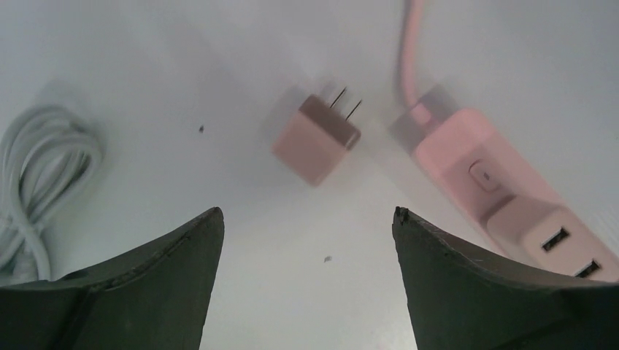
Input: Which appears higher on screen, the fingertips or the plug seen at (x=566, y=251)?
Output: The fingertips are higher in the picture.
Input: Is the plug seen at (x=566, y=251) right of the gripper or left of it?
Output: Pretty sure it's right.
